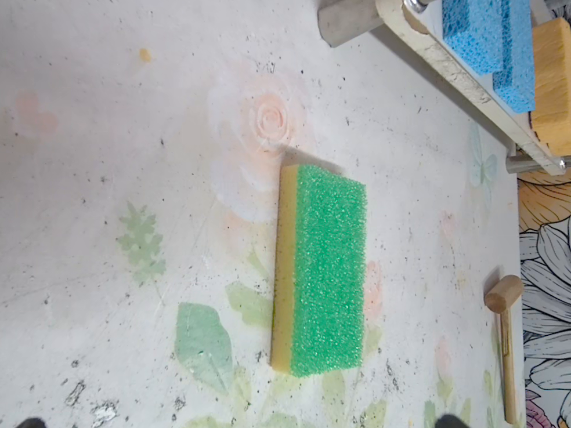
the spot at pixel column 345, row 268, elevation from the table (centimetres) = 2
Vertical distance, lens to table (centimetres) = 17
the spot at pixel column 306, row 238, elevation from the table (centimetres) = 2
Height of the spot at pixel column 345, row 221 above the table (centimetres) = 2
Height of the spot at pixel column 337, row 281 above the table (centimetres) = 2
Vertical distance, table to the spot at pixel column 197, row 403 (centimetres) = 0
